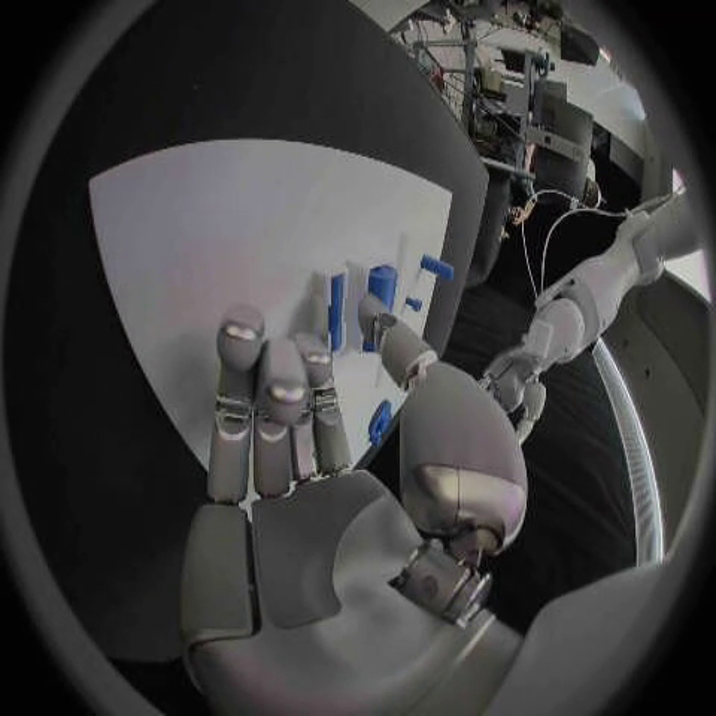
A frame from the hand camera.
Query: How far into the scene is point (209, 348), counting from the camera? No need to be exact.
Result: About 89 millimetres.
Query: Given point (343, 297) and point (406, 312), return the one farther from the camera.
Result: Point (406, 312).
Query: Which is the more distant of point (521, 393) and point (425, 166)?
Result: Point (521, 393).
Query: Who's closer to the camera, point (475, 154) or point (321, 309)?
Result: Point (321, 309).
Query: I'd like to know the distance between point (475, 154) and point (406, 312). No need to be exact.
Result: About 322 millimetres.
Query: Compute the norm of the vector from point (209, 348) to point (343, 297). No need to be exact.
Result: About 89 millimetres.
